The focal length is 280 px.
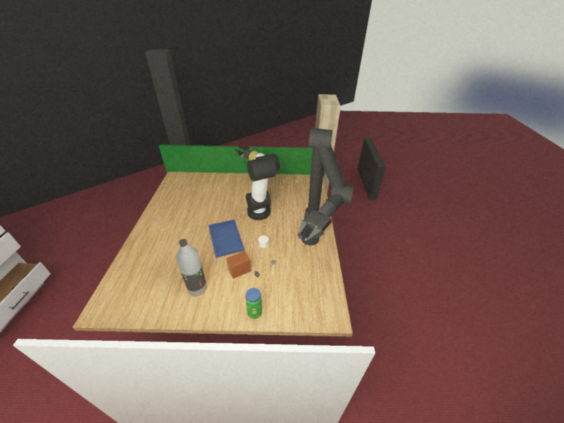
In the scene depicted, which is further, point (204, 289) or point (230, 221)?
point (230, 221)

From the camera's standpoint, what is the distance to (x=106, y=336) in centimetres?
196.3

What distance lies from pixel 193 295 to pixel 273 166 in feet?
2.322

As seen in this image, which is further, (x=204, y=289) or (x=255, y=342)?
(x=255, y=342)

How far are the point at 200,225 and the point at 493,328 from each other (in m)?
2.230

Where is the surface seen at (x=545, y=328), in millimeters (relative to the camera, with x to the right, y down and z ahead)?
(1957, 873, 2057)

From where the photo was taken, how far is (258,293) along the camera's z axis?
1.096 metres

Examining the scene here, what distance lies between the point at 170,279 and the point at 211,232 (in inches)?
12.96

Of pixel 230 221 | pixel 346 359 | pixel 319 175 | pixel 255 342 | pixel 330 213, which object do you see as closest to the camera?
pixel 346 359

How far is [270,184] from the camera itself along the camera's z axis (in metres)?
1.921

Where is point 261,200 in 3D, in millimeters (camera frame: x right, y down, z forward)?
(-117, -62, 1562)

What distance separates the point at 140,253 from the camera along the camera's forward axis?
4.682 ft

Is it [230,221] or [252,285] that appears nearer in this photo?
[252,285]

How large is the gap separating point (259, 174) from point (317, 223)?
1.503 ft

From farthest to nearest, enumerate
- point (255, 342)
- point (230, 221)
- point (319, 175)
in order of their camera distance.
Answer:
point (255, 342) > point (230, 221) > point (319, 175)

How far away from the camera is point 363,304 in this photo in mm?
2185

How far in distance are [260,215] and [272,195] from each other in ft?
0.821

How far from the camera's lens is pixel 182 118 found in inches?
105.28

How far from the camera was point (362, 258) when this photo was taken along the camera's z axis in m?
2.549

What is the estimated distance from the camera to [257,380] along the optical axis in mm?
1050

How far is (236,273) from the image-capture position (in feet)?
4.270

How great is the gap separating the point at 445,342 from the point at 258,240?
1.588 metres

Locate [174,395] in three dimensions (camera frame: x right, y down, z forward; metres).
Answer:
(-0.459, 0.787, 1.180)
